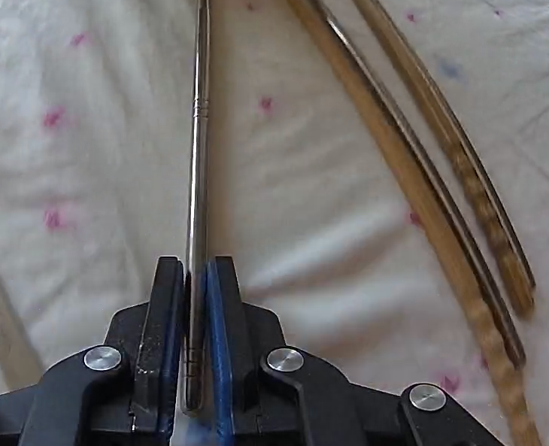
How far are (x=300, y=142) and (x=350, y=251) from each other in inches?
1.67

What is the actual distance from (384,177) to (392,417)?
3.97 inches

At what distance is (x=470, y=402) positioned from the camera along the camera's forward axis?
13.2 centimetres

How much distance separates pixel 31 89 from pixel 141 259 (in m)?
0.077

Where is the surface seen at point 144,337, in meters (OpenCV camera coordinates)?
(-0.025, 0.023, 0.086)

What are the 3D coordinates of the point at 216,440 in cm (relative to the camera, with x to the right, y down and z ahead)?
(-1.3, 5.8, 11.3)

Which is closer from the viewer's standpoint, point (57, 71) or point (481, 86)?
point (57, 71)

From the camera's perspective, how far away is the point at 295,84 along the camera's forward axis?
0.173 metres

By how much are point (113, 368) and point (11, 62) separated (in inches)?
5.25

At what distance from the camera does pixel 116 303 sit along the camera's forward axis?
0.399 feet

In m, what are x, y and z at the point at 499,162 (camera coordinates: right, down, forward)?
(0.097, -0.022, 0.180)

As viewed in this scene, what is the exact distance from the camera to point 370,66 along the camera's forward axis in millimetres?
187

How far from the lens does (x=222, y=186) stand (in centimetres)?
14.6

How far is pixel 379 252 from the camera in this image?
14.8 cm

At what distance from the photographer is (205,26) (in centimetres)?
17.5

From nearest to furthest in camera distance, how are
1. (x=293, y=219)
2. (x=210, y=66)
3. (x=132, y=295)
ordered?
(x=132, y=295) < (x=293, y=219) < (x=210, y=66)

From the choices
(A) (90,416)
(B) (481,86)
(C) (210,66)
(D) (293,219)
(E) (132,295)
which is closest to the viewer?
(A) (90,416)

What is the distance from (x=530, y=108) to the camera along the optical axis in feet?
0.664

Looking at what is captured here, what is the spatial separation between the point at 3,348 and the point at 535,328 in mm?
172

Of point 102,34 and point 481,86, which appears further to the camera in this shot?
point 481,86

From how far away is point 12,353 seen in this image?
0.108 metres

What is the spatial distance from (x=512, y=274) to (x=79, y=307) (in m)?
0.144

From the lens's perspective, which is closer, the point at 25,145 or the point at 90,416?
the point at 90,416
